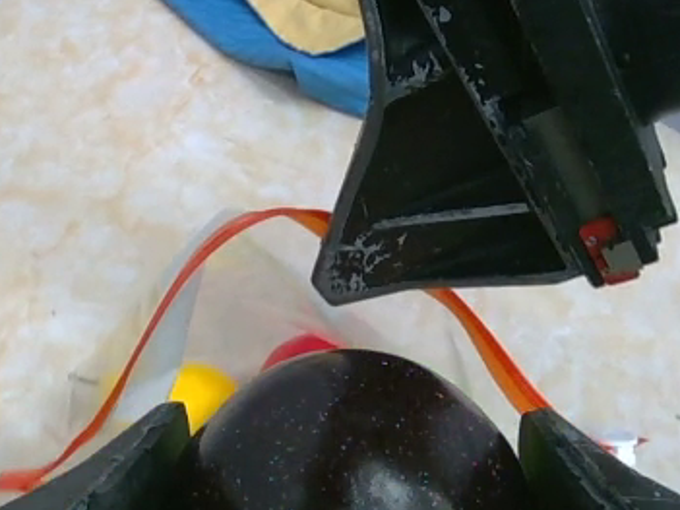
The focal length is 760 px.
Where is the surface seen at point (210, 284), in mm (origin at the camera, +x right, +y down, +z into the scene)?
(-85, 20, 500)

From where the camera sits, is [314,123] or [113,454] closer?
[113,454]

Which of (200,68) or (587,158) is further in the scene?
(200,68)

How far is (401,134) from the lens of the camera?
0.588ft

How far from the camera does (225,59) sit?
63.8cm

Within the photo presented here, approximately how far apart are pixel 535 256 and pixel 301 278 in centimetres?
33.6

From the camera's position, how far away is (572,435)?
0.407ft

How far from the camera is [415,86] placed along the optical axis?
0.161 meters

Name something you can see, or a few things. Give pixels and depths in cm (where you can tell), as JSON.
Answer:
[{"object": "zipper", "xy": [138, 359]}, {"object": "bag", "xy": [245, 301], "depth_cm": 49.6}]

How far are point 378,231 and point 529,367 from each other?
32.3cm

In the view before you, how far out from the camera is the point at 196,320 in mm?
481

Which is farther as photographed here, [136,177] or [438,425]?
[136,177]

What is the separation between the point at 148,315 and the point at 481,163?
34.0 cm

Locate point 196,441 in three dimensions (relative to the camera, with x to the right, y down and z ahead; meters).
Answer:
(-0.024, 0.031, 0.122)

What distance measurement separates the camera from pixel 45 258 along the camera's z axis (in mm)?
492

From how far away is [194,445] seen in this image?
4.80 inches

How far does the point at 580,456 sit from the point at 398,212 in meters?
0.096

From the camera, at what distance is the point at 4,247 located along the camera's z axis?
1.616 ft
